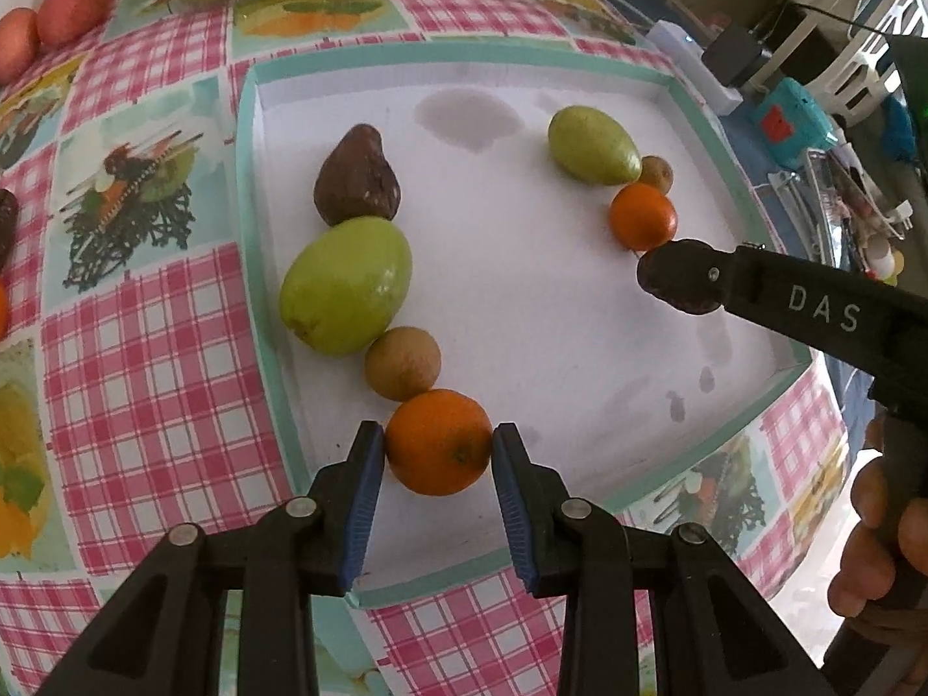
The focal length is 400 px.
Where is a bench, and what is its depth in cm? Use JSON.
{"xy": [153, 337], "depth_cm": 13.8}
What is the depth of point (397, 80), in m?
0.188
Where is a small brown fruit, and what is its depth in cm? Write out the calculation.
Pixel: (402, 362)
Endpoints: (364, 364), (441, 364)
Span in the image = 441 - 364 = 77 px
Physical span ~ 2.6 cm
Distance = focal length * physical span / span in the image = 400 * 2.6 / 77 = 13.5 cm
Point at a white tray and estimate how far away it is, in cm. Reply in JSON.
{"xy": [555, 325], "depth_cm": 17.0}
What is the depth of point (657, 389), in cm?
17.3
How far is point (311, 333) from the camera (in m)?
0.121
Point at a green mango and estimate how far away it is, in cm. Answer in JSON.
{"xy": [346, 285], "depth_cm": 12.1}
